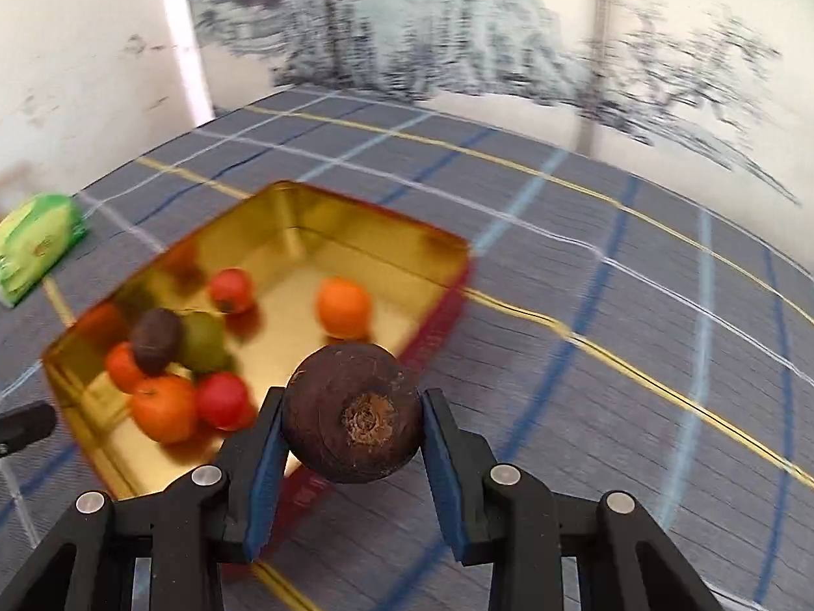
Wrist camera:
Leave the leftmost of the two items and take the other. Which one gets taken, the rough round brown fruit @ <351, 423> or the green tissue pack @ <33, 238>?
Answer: the rough round brown fruit
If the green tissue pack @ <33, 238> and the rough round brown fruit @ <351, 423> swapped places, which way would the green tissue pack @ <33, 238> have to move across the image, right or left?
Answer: right
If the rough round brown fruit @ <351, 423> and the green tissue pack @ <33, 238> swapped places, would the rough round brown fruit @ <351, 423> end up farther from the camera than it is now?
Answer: yes
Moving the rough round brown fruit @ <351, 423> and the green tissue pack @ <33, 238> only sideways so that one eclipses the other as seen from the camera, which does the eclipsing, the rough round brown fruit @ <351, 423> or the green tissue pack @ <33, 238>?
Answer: the rough round brown fruit
